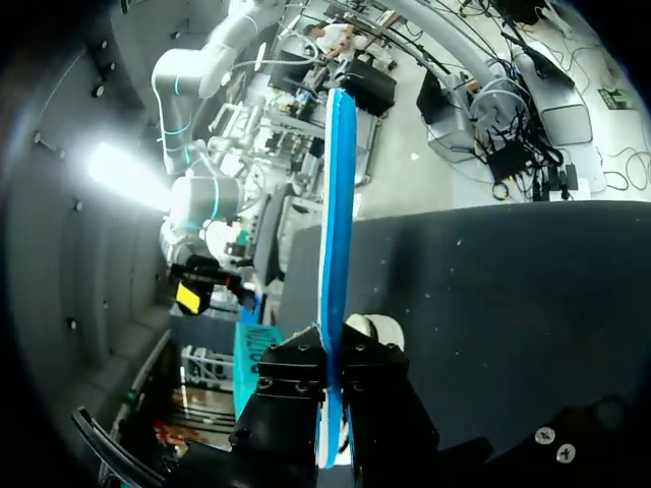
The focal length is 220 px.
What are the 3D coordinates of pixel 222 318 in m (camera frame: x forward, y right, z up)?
(1.649, -0.962, -0.605)

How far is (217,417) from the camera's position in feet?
8.197

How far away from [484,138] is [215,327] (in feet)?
7.540

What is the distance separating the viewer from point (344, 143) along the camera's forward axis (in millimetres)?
73

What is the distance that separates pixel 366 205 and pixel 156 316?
493.5 centimetres

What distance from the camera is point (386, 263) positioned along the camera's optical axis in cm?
30.2

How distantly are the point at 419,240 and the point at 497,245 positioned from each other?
0.351ft

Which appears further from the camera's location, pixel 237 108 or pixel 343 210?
pixel 237 108

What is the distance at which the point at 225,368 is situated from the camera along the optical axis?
307.1cm

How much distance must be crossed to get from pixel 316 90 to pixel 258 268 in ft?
5.976

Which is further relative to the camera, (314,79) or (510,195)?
(314,79)

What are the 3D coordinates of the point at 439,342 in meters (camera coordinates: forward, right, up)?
(0.189, 0.112, -0.096)

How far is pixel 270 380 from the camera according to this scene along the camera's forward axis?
7.2 centimetres

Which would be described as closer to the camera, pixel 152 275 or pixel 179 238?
pixel 179 238

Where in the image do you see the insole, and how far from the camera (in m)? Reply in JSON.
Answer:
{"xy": [336, 203], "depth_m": 0.076}

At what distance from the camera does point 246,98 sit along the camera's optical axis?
4.081 metres

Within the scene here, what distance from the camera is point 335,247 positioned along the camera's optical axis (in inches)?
3.11

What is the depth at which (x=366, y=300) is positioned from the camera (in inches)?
12.68
